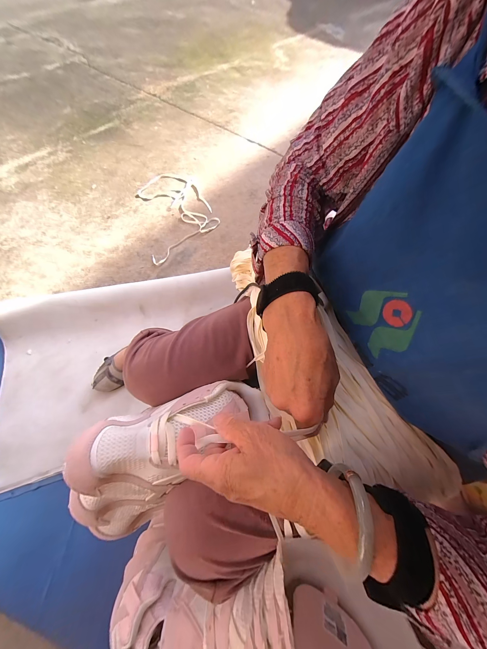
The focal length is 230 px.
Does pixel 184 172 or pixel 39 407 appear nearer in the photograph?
pixel 39 407

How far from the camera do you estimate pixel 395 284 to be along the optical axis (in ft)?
0.696

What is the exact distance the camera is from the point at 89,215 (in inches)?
41.89

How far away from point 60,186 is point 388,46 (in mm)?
1566

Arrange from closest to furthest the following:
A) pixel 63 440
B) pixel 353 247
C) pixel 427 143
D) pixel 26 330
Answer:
pixel 427 143 < pixel 353 247 < pixel 63 440 < pixel 26 330

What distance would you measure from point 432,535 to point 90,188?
63.35 inches

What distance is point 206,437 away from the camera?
244mm

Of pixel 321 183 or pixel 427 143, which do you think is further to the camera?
pixel 321 183

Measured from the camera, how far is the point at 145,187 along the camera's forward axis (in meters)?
1.156

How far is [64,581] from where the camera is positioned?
486 millimetres

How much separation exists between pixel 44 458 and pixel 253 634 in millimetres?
646

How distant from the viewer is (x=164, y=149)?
4.380 ft

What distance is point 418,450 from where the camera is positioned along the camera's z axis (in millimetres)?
259

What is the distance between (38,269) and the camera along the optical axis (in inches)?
36.39

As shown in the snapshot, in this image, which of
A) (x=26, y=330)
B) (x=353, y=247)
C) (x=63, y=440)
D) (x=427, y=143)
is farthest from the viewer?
(x=26, y=330)

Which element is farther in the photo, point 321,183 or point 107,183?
point 107,183

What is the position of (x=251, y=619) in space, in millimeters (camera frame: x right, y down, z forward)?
(8, 289, 236)

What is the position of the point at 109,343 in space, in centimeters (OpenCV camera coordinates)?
(-43.6, 6.2, 75.4)

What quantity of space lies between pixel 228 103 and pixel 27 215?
5.069 feet

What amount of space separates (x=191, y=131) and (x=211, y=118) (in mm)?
230

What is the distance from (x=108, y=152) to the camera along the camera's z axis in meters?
1.332

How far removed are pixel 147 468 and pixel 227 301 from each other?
59.8 centimetres

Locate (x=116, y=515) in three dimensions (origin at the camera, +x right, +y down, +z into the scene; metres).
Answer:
(-0.154, 0.232, 0.287)
